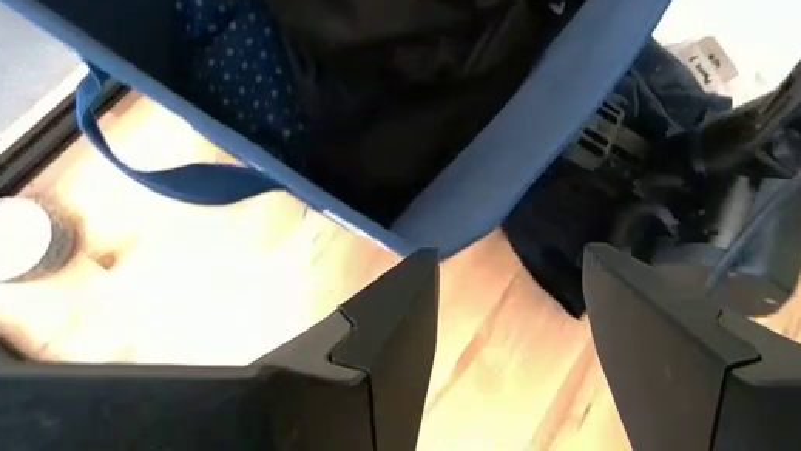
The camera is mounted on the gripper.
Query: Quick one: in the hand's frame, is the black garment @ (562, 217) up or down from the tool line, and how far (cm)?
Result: down by 11.4 cm
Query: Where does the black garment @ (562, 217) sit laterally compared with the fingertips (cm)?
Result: right by 7.0 cm
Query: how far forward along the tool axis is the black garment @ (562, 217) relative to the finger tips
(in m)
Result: 0.276 m
